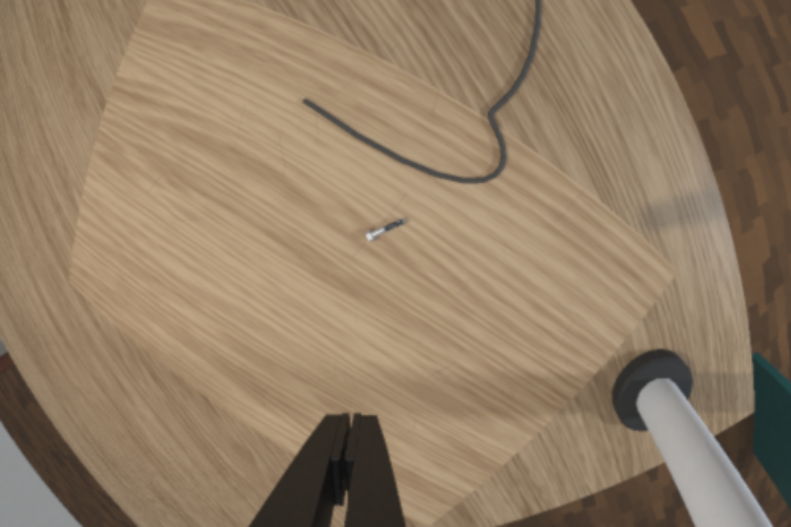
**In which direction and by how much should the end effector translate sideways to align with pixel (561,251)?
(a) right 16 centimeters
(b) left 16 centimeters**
a

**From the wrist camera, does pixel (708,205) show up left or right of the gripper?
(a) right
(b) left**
a

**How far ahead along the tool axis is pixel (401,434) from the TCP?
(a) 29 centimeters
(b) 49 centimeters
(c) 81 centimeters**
a

